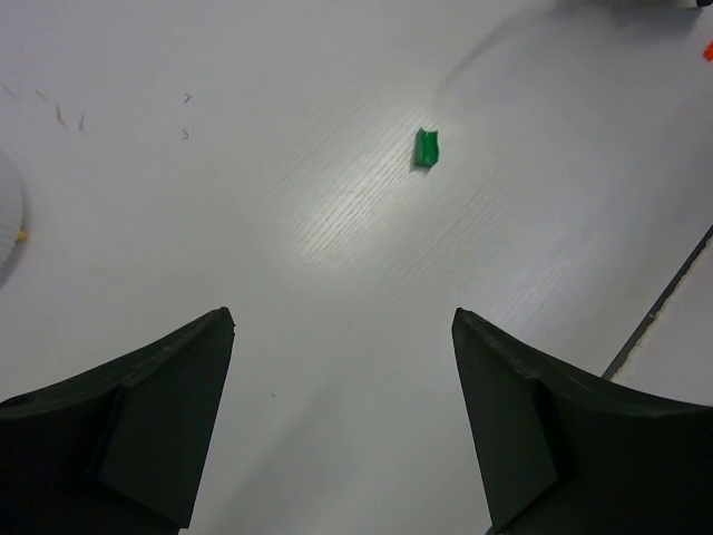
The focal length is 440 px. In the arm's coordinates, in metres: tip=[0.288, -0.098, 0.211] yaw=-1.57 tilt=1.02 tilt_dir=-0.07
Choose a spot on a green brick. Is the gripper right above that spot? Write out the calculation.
Green brick: pixel (427, 146)
Where the gripper would land: (321, 327)
Offset right in the image ≈ 0.089 m
Offset up in the image ≈ 0.152 m
Image right, in the arm's axes = (cos(yaw), sin(yaw)) = (cos(-1.57), sin(-1.57)) = (0.001, -1.000)
Image up, in the arm's axes = (-sin(yaw), cos(yaw)) = (1.000, 0.001)
Move = offset right · image right + offset up · image up = 0.089 · (0.001, -1.000) + 0.152 · (1.000, 0.001) = (0.152, -0.089) m
New position = tip + move = (0.288, -0.098) + (0.152, -0.089) = (0.440, -0.187) m
Distance to move = √(0.152² + (-0.089)²) = 0.176 m
Lined up (within 0.02 m)? 0.176 ≥ 0.02, so no
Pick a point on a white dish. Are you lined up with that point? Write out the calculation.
White dish: pixel (7, 212)
Where the gripper would land: (321, 327)
Offset right in the image ≈ -0.210 m
Offset up in the image ≈ 0.076 m
Image right, in the arm's axes = (cos(yaw), sin(yaw)) = (cos(-1.57), sin(-1.57)) = (0.001, -1.000)
Image up, in the arm's axes = (-sin(yaw), cos(yaw)) = (1.000, 0.001)
Move = offset right · image right + offset up · image up = -0.210 · (0.001, -1.000) + 0.076 · (1.000, 0.001) = (0.076, 0.210) m
New position = tip + move = (0.288, -0.098) + (0.076, 0.210) = (0.364, 0.112) m
Distance to move = √(0.076² + 0.210²) = 0.223 m
Lined up (within 0.02 m)? 0.223 ≥ 0.02, so no
